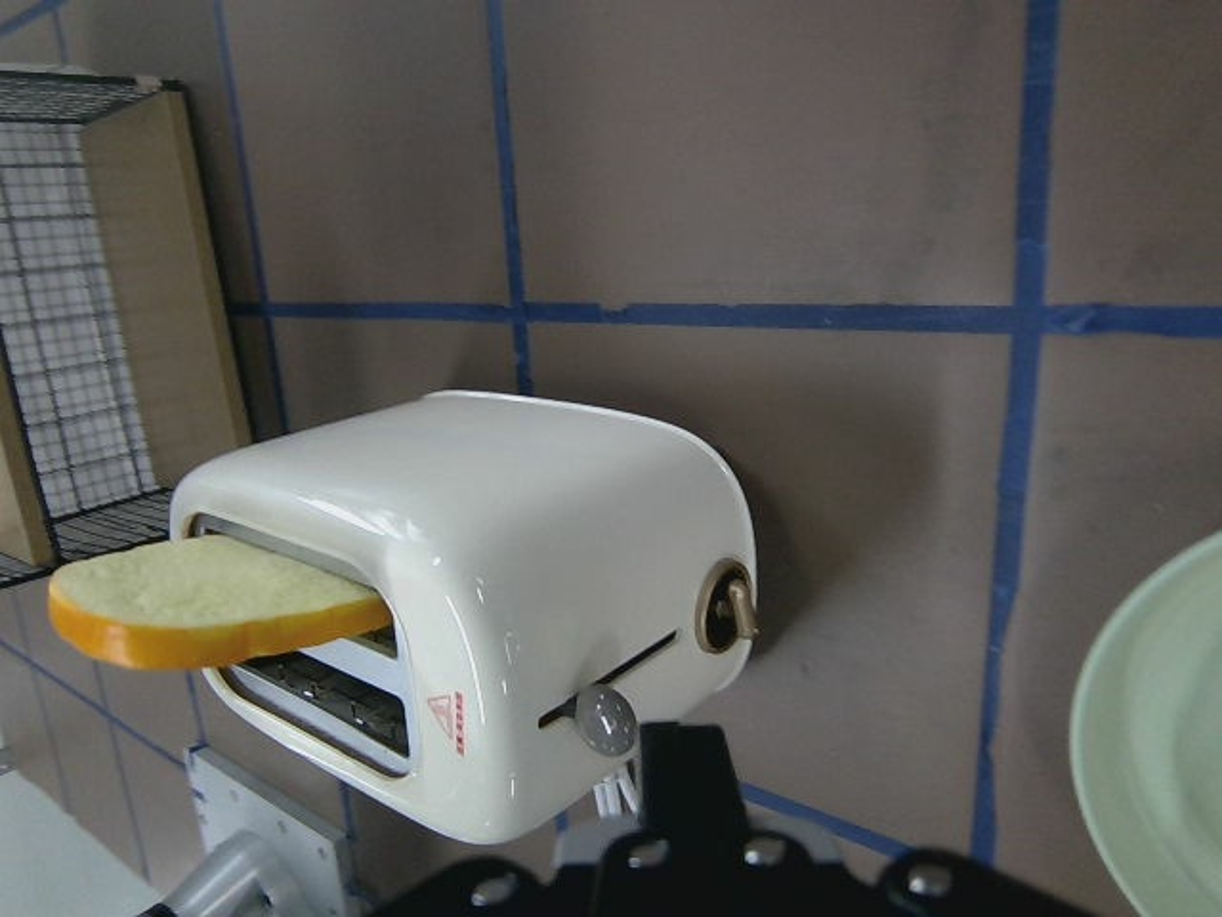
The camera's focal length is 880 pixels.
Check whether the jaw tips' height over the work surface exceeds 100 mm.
yep

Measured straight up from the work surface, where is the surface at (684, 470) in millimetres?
It's 43 mm up.

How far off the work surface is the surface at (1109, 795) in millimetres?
Its height is 45 mm.

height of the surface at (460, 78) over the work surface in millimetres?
It's 0 mm up.

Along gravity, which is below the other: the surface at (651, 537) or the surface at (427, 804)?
It's the surface at (651, 537).

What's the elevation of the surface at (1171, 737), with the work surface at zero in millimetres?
It's 42 mm up.

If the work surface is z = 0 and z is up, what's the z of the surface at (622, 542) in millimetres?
Its height is 93 mm.

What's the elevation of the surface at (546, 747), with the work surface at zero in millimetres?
Its height is 146 mm.

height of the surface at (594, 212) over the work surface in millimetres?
Its height is 0 mm.

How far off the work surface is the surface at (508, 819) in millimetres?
Its height is 162 mm.

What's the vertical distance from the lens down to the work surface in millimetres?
It's 366 mm up.

